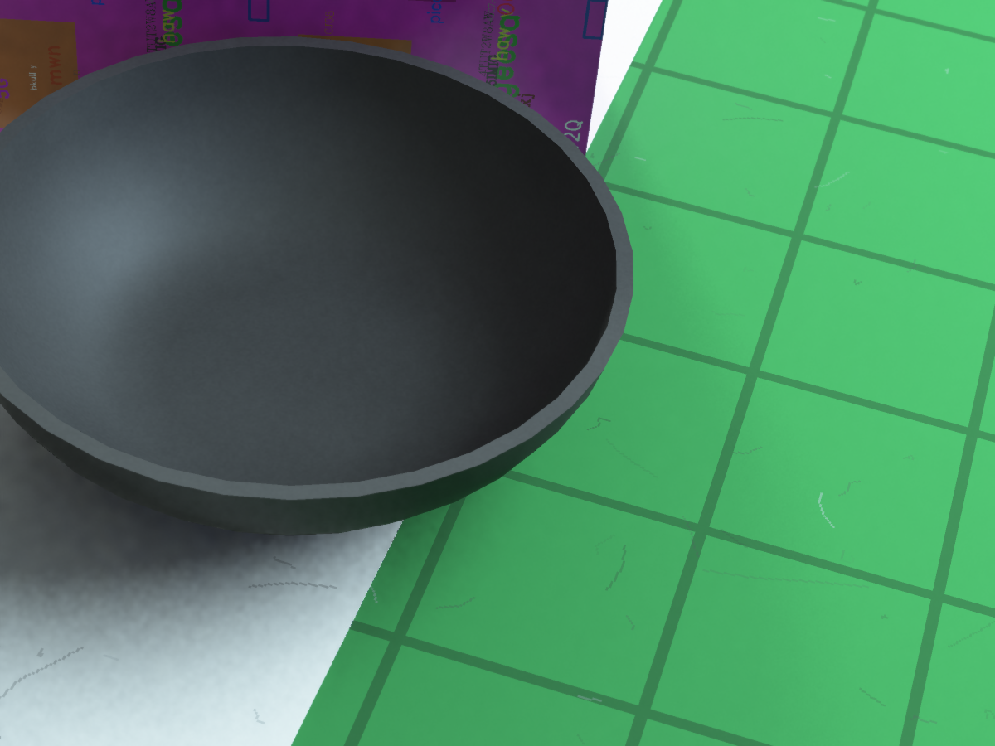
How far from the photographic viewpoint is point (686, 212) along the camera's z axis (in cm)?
46.2

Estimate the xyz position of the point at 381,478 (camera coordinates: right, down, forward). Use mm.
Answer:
(-18, 17, 353)

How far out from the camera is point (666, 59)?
499mm

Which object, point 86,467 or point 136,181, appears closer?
point 86,467

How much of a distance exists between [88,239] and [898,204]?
0.558ft

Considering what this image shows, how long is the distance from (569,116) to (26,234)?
116mm

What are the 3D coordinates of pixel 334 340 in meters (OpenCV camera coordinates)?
(-0.031, -0.006, 0.420)

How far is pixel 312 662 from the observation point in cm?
37.1

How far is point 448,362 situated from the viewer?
41.8 centimetres

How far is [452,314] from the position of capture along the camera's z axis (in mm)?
426

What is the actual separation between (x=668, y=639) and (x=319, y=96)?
0.131 metres

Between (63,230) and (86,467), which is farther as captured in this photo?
(63,230)

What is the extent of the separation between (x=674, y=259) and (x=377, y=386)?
75 millimetres

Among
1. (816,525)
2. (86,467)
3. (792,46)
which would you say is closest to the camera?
(86,467)

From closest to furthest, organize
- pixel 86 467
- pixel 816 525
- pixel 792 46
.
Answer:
pixel 86 467
pixel 816 525
pixel 792 46

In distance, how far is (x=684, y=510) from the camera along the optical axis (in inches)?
15.85

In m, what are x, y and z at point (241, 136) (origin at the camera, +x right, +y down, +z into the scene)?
(-0.050, -0.047, 0.436)

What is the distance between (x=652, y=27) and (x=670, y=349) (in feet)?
0.346

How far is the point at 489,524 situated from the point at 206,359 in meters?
0.063

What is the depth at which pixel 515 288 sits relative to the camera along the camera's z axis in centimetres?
42.1

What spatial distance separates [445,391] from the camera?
0.413 meters

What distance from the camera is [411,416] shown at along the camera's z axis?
407 mm
